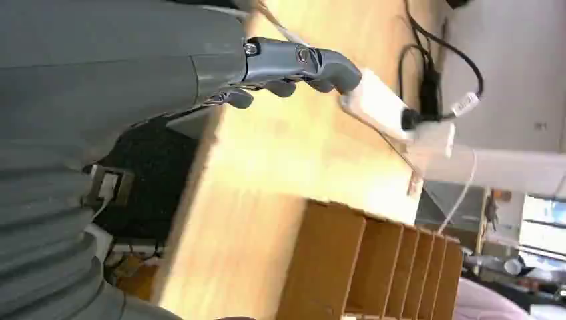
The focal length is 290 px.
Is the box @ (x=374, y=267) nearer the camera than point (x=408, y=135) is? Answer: Yes.
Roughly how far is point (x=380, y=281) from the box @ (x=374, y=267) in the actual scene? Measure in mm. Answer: 15
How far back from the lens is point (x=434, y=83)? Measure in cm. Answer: 54.1
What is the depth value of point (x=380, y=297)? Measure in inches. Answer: 11.4
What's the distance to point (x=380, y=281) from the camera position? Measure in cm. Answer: 29.6
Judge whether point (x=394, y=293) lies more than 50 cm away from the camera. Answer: No.
